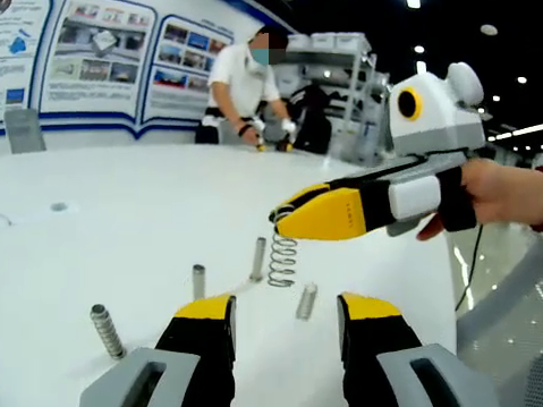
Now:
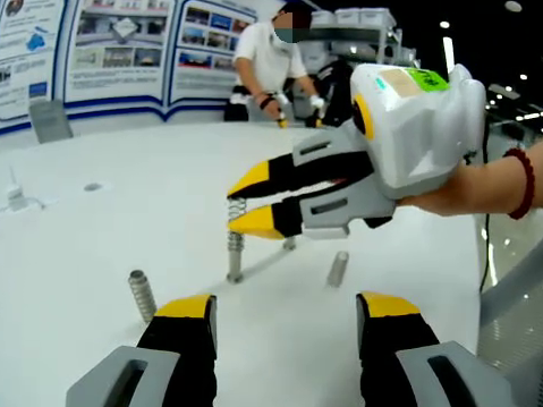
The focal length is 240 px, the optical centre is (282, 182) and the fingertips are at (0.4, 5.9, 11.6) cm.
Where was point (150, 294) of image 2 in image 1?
[112, 328]
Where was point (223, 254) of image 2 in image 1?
[186, 287]
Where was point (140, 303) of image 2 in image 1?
[103, 337]
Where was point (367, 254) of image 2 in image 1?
[337, 284]
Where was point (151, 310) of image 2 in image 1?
[114, 344]
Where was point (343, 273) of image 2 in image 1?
[312, 306]
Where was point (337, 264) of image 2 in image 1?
[305, 297]
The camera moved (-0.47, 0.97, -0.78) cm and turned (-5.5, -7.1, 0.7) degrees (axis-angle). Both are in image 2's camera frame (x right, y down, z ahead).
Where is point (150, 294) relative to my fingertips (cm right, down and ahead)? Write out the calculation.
In image 1: (112, 328)
Lens distortion: too large to triangulate
Depth ≈ 15.1 cm
Right of the camera ≈ -10.2 cm
Down from the camera ≈ 8.6 cm
From the fingertips = (right, down, depth) − fingertips = (-10.2, 8.6, 15.1) − (0.4, 5.9, 11.6) = (-10.6, 2.7, 3.5) cm
Would closing now pinch that exact spot? no
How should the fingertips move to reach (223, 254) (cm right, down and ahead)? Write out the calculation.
In image 1: (186, 287)
Lens distortion: too large to triangulate
Depth ≈ 27.0 cm
Right of the camera ≈ -6.9 cm
Down from the camera ≈ 8.5 cm
From the fingertips = (right, down, depth) − fingertips = (-6.9, 8.5, 27.0) − (0.4, 5.9, 11.6) = (-7.3, 2.6, 15.4) cm
Would closing now pinch that exact spot? no
